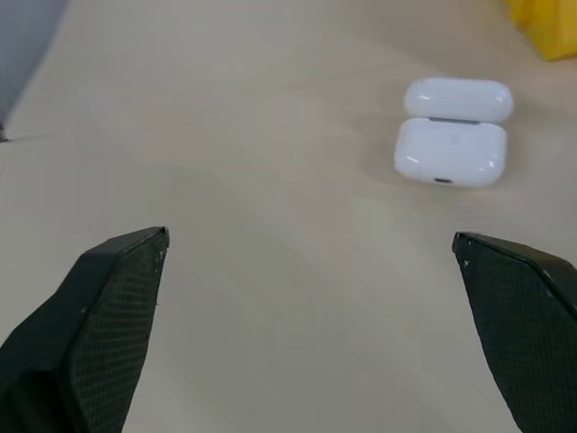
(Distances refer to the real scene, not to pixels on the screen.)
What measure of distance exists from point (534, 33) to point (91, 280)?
0.300 meters

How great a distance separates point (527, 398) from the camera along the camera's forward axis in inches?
2.88

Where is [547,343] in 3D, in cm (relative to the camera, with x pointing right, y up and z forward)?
(4.2, -2.1, 6.9)

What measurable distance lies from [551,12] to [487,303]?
0.239 metres

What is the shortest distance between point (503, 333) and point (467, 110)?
0.549ft

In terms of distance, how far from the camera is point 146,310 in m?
0.088

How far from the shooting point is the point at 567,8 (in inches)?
9.33

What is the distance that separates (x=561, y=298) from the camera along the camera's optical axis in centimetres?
6.8

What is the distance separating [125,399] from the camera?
0.075 metres

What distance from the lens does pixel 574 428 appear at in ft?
0.206

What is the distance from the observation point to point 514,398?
7.7cm

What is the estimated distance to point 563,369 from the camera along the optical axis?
0.065m

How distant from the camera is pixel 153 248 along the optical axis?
0.094m

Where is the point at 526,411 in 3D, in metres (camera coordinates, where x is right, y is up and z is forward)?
(0.041, -0.034, 0.073)

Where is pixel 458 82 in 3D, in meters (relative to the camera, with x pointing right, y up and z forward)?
(0.089, 0.070, 0.225)

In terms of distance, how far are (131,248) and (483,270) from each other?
2.85 inches

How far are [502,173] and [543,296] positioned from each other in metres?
0.176
